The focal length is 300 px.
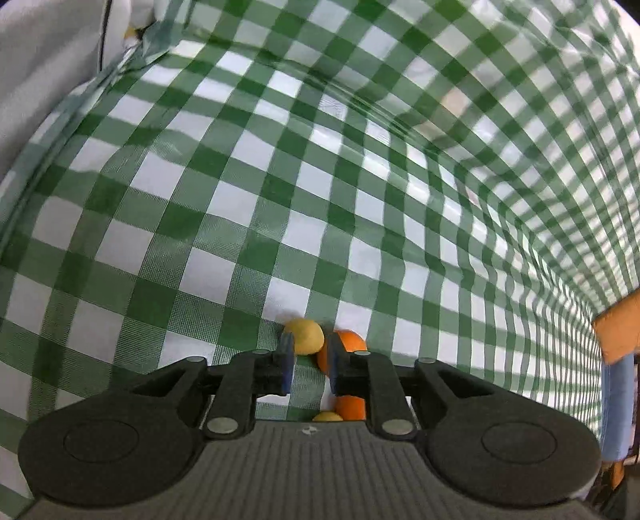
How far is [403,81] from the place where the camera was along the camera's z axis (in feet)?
0.925

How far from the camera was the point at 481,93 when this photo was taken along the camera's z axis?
27.4cm

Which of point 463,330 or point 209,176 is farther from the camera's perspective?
point 463,330

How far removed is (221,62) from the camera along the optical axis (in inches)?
9.90

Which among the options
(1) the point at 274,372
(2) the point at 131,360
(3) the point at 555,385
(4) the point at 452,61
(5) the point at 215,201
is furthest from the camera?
(3) the point at 555,385

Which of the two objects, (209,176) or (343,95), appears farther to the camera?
(343,95)

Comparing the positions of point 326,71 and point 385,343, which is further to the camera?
point 326,71

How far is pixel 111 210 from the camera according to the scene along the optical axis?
16.5 cm

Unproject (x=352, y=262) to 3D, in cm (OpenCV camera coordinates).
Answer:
(3.4, -0.4, 25.3)

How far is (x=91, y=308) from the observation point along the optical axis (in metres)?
0.144

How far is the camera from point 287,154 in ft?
0.832

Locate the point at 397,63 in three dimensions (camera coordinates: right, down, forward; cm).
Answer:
(9.4, -22.5, 26.4)

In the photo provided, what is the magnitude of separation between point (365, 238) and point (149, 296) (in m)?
0.187

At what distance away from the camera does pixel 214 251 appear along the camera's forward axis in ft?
0.645

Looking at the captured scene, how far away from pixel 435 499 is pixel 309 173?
0.842 feet

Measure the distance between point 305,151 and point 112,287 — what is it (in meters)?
0.202

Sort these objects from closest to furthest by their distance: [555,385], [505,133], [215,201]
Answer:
[215,201] < [505,133] < [555,385]

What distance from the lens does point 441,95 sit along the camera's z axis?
0.948 ft

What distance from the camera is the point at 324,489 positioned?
42 mm

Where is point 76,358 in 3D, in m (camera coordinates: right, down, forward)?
(-0.141, 0.055, 0.131)

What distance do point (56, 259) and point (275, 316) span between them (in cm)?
16.0

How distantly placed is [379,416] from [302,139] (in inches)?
10.21

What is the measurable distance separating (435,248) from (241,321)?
22.9 centimetres
